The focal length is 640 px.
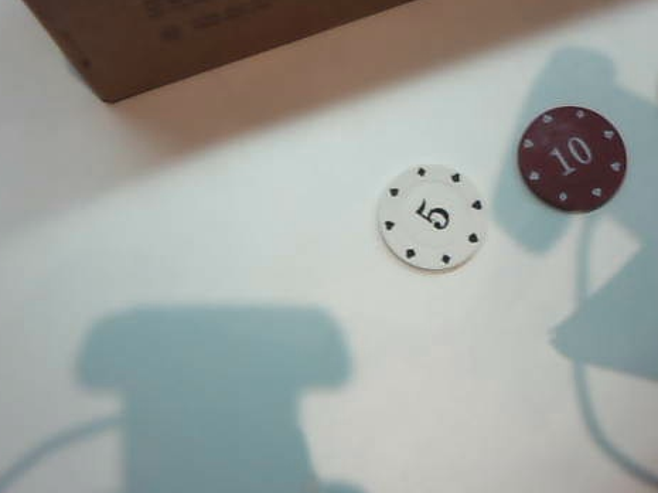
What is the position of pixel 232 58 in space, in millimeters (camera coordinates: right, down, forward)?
(-35, -69, 241)

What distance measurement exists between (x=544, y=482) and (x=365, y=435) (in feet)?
0.199

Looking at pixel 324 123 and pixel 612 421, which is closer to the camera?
pixel 612 421

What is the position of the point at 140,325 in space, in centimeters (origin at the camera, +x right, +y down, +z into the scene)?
(-6.3, 2.7, 22.2)

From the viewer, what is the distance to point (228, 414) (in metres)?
0.214

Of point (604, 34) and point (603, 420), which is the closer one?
point (603, 420)

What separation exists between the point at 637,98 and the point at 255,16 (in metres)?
0.143

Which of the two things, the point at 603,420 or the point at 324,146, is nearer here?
the point at 603,420

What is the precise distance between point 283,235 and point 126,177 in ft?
0.194

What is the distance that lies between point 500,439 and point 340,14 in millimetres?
162

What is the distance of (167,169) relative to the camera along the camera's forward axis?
234 mm

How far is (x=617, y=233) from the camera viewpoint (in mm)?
224

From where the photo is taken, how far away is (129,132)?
9.37 inches

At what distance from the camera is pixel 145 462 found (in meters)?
0.211

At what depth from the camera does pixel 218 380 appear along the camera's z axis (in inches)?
8.52

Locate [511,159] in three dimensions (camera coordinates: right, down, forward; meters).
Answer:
(0.067, -0.032, 0.232)

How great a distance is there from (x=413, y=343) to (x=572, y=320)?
0.184 feet

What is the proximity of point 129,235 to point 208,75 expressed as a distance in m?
0.066

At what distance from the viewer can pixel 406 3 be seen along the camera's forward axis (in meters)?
0.247

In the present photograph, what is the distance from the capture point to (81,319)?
0.223 m

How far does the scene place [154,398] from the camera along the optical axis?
0.708 feet
